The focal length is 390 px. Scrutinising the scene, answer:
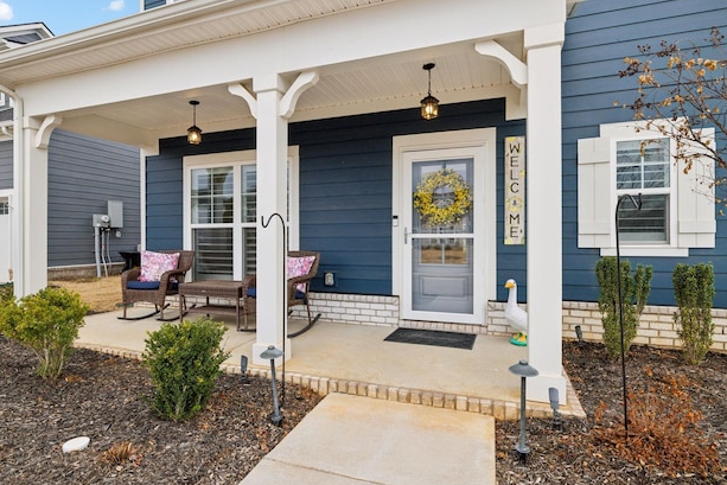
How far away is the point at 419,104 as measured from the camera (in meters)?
4.37

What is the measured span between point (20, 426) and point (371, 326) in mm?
3099

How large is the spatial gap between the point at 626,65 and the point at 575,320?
2.53 metres

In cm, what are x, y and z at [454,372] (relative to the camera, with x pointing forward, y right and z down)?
(303, 70, 101)

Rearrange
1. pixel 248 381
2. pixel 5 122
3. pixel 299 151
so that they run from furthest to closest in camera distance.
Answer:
pixel 5 122 → pixel 299 151 → pixel 248 381

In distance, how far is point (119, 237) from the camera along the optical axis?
390 inches

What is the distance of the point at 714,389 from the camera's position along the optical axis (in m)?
2.86

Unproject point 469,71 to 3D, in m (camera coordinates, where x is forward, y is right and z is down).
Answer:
(3.73, 1.00, -1.63)

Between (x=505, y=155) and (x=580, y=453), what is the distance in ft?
9.42

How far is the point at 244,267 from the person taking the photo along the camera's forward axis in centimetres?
529

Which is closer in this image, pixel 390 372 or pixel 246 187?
pixel 390 372

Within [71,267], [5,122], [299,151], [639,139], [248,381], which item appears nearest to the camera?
[248,381]

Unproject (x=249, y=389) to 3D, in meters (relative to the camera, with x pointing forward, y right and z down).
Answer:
(2.86, -0.84, 1.08)

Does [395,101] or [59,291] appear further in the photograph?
[395,101]

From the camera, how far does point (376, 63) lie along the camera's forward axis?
119 inches

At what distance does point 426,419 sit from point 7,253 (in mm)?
9999

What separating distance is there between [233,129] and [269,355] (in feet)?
12.8

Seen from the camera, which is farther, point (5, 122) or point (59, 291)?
point (5, 122)

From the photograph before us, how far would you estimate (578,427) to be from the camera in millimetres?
2305

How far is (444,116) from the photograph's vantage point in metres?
4.30

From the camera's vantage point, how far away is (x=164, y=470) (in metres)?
1.93

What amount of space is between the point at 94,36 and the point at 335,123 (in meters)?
2.47

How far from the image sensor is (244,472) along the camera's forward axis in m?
1.94
